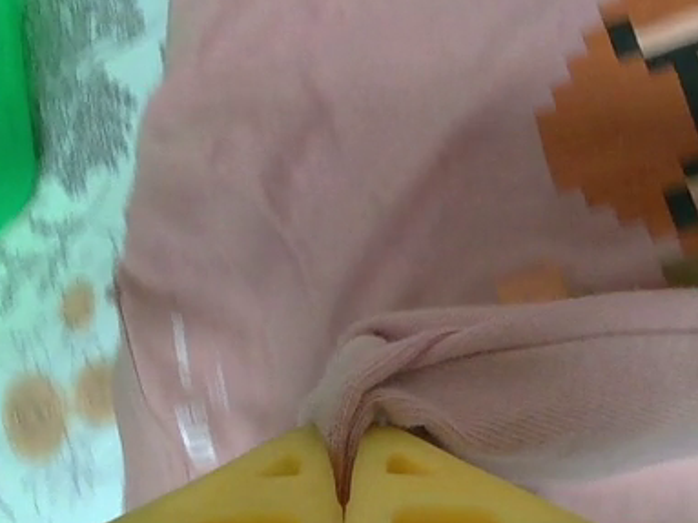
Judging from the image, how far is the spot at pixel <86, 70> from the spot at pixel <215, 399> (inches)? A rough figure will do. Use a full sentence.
The spot at pixel <86, 70> and the spot at pixel <215, 399> sit about 6 inches from each other.
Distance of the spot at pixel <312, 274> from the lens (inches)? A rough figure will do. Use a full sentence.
In camera coordinates, the spot at pixel <312, 274> has a depth of 10 inches.
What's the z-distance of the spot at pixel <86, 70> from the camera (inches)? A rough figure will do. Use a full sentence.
The camera sees the spot at pixel <86, 70> at a depth of 12 inches.
